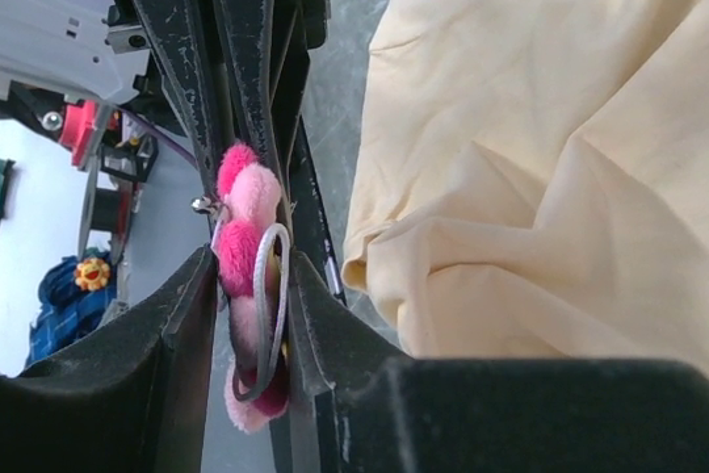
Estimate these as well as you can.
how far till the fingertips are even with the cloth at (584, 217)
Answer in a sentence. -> I'd say 61 millimetres.
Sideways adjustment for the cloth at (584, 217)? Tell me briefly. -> About 135 millimetres right, I think.
